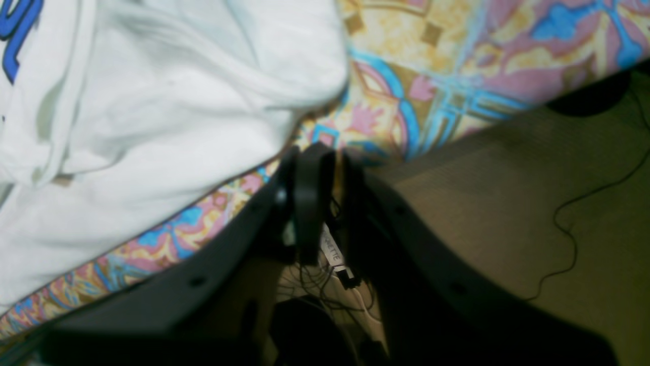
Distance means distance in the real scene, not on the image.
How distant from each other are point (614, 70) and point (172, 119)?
0.654 feet

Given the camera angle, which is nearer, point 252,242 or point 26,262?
point 252,242

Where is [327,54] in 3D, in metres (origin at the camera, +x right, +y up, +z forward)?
(0.001, 0.058, 0.125)

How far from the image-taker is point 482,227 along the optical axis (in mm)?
811

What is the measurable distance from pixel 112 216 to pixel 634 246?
1104 mm

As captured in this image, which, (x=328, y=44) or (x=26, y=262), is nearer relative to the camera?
(x=328, y=44)

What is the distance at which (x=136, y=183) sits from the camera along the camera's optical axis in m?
0.168

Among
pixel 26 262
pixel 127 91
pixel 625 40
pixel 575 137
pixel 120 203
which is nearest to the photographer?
pixel 625 40

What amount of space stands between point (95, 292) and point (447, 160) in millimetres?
794

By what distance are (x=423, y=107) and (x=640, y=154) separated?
2.997ft

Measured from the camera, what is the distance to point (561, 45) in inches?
4.10

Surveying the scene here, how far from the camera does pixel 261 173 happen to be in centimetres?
15.4

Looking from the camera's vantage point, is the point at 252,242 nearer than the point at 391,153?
Yes

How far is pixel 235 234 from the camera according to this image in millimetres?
74

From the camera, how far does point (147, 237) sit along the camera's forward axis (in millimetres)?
190

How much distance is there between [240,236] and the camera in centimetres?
7.3

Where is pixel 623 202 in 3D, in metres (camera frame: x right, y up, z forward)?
(0.765, -0.048, 0.703)

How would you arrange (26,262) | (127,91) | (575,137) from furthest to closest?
(575,137) > (26,262) > (127,91)

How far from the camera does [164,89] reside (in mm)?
140

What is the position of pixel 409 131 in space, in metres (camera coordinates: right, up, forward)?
(0.038, 0.024, 0.128)

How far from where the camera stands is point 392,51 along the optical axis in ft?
0.397

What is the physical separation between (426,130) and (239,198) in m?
0.107
